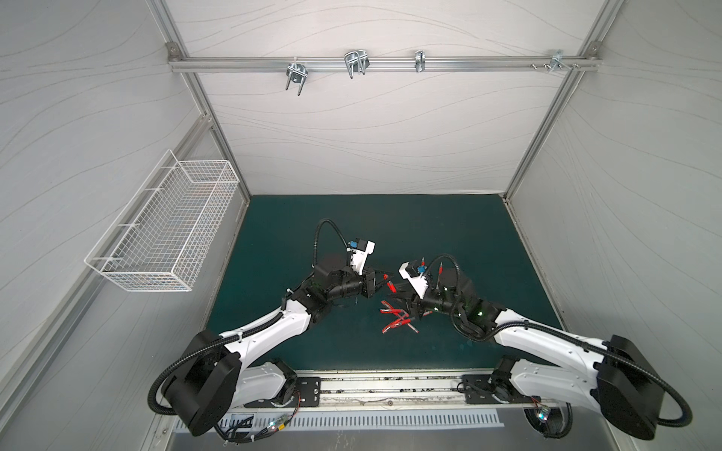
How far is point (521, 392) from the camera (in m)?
0.63
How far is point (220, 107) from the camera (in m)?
0.94
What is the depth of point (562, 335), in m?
0.50
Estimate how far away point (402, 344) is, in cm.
83.9
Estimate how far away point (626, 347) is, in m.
0.44
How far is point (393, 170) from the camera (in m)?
1.19
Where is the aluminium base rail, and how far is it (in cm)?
(348, 392), 76.3 cm
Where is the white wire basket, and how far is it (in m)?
(159, 241), 0.690 m
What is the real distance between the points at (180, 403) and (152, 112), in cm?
68.6
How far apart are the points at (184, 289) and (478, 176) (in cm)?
111.6
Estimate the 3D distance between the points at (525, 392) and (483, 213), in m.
0.72
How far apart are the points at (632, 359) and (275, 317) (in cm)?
61.0
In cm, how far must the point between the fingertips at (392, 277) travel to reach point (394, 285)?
2.3
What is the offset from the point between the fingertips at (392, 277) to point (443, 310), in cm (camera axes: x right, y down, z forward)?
11.7, 6.0, -9.8
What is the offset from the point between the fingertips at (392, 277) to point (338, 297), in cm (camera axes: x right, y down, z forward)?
-13.9, 3.2, -8.4
